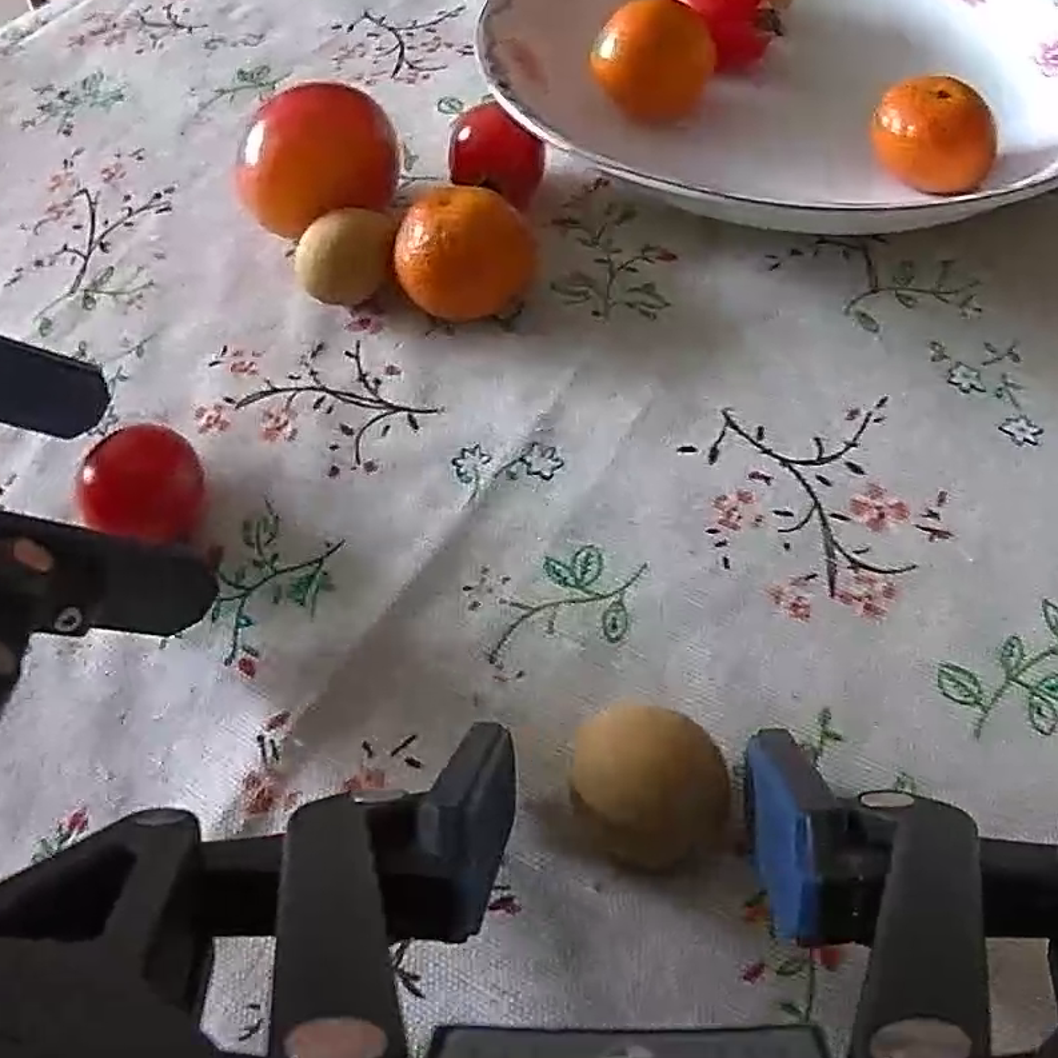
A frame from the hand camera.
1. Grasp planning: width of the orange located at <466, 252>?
About 3 centimetres.
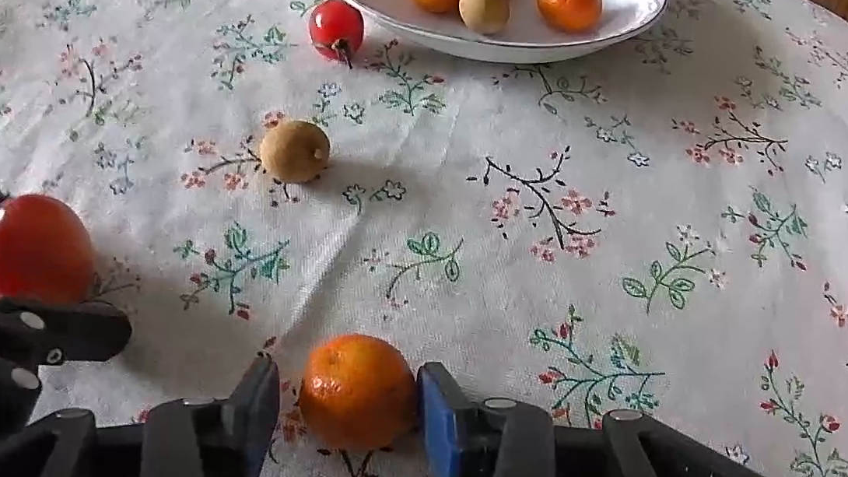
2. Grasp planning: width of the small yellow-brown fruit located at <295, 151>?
About 3 centimetres.
